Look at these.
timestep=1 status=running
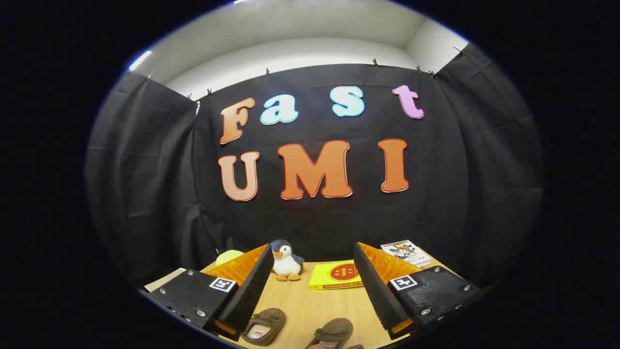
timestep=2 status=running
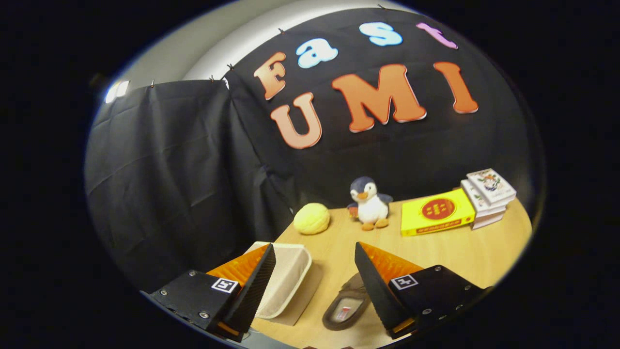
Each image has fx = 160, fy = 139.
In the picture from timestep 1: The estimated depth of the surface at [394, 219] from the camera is 74 centimetres.
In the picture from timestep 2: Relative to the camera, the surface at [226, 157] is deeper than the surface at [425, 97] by 48 centimetres.
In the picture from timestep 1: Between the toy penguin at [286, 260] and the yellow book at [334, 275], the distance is 21 centimetres.
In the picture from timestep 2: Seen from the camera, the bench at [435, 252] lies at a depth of 32 centimetres.
